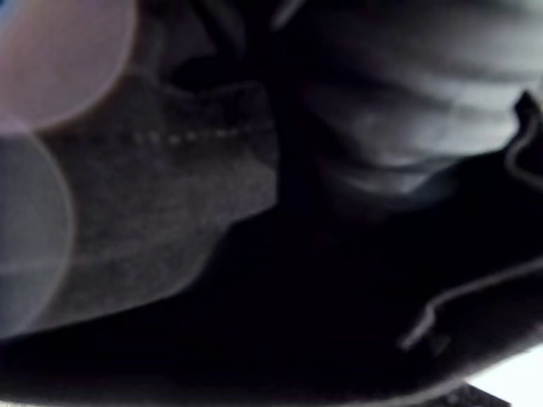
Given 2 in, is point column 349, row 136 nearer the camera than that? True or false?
false
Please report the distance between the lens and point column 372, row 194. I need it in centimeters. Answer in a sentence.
Measured from the camera, point column 372, row 194 is 7.6 cm away.
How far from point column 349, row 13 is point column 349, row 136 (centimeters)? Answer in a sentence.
From point column 349, row 136 to point column 349, row 13 it is 2.5 cm.
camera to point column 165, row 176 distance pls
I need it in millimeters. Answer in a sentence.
The camera is separated from point column 165, row 176 by 85 mm.
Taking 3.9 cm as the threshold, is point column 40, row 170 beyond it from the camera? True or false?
true
